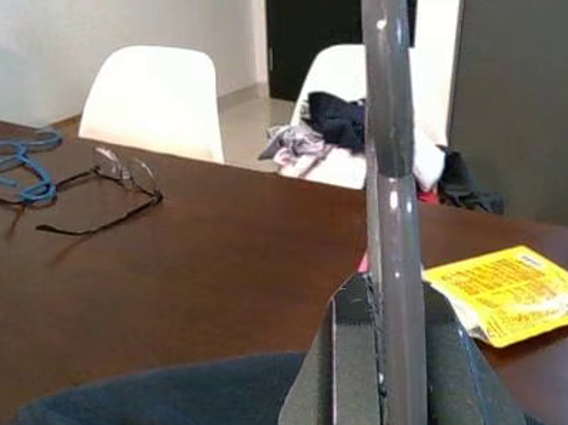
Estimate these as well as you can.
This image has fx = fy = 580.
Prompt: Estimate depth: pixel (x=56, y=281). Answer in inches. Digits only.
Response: 20.3

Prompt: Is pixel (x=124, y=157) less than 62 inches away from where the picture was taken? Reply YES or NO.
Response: YES

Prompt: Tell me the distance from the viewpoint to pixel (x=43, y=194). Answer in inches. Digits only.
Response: 27.4

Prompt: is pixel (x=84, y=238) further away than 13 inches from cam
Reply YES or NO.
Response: YES

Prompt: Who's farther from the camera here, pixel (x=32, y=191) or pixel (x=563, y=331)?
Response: pixel (x=32, y=191)

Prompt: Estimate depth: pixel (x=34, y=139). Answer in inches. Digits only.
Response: 34.8

